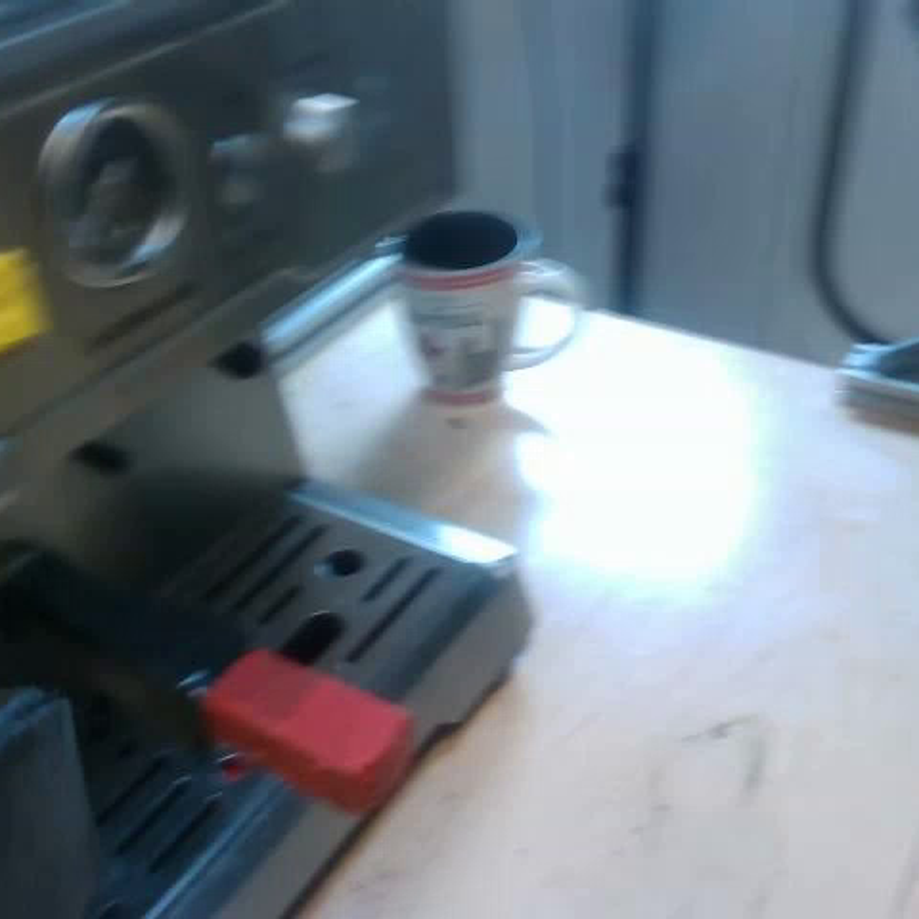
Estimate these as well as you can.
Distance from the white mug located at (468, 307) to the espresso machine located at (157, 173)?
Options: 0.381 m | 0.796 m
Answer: 0.381 m
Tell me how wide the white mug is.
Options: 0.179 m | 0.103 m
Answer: 0.103 m
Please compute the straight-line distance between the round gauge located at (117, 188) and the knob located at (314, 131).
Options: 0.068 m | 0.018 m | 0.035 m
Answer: 0.068 m
